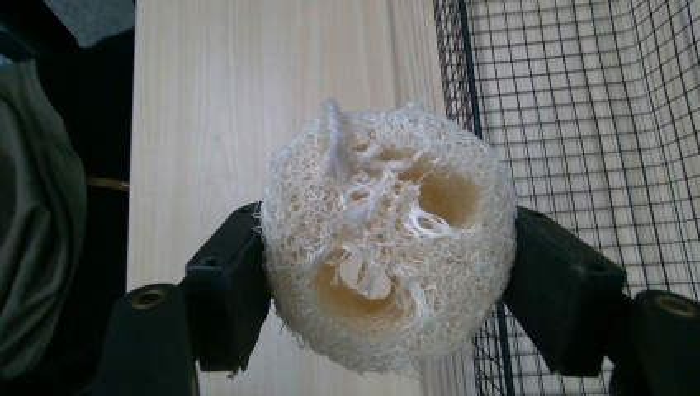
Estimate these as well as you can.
Width of the pale loofah sponge at column 387, row 212 please. Roughly is fine.
Approx. 0.06 m.
